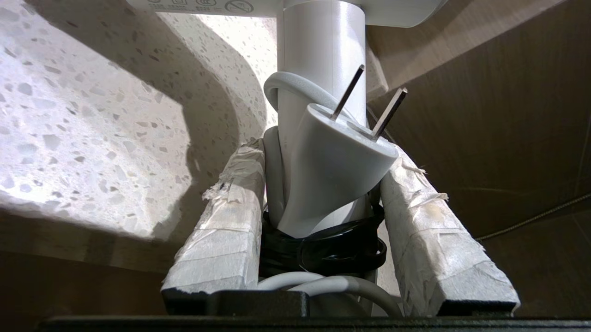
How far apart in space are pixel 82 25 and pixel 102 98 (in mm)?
33

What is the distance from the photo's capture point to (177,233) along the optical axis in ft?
0.429

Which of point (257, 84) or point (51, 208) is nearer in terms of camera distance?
point (51, 208)

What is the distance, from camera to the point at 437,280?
6.2cm

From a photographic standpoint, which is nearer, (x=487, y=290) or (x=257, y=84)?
(x=487, y=290)

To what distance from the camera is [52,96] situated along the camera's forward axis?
0.105 metres

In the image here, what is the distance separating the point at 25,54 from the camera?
0.338 feet

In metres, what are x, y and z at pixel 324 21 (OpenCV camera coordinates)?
(0.011, -0.056, 0.115)

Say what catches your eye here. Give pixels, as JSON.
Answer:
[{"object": "speckled counter", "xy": [92, 115]}, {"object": "hair dryer", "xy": [323, 60]}]

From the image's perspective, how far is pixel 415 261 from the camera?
7.2 cm

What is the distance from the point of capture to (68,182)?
100 millimetres

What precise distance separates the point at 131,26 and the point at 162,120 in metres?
0.049

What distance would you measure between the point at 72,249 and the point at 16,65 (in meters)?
0.065

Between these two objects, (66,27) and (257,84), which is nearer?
(66,27)

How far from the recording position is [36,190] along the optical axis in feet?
0.303

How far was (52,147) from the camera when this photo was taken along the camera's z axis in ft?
0.328

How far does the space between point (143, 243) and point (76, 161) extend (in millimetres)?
39

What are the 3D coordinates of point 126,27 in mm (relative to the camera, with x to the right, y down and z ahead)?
(-81, -66, 140)
